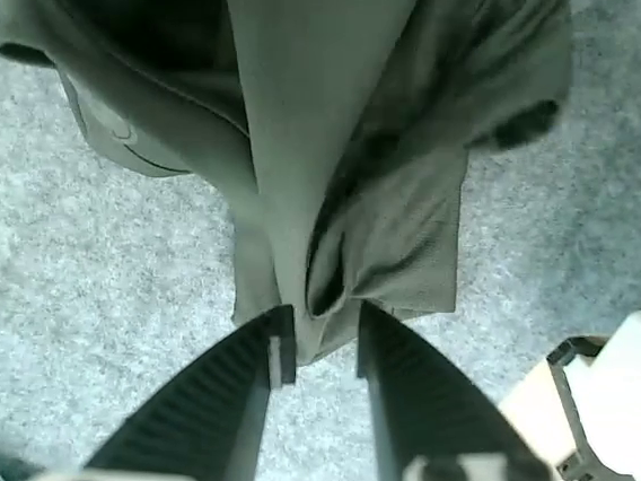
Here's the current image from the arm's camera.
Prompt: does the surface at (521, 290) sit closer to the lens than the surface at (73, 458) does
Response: yes

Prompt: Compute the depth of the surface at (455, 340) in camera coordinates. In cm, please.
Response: 21.1 cm

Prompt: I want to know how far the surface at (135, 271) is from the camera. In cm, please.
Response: 20.1 cm

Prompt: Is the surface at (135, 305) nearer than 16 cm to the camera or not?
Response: no

